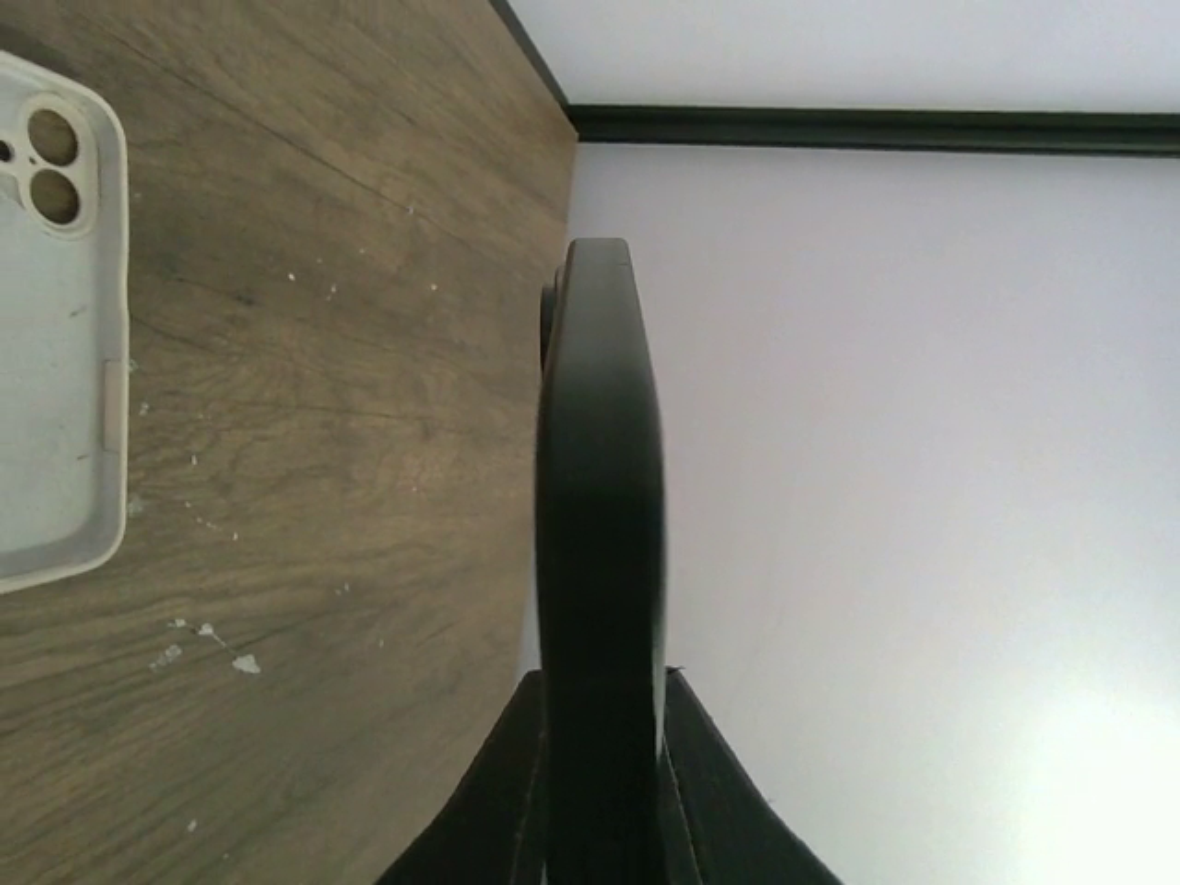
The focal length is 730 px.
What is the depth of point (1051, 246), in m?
0.668
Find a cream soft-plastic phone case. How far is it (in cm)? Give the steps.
Location: (63, 146)
Endpoints: (64, 80), (64, 576)
Size in the image = 576 - 80 = 496 px
Actual size ≈ 15.6 cm
Distance = focal length × actual size / size in the image = 730 × 15.6 / 496 = 23.0 cm
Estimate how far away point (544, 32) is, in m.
0.609
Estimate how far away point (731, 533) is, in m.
0.741
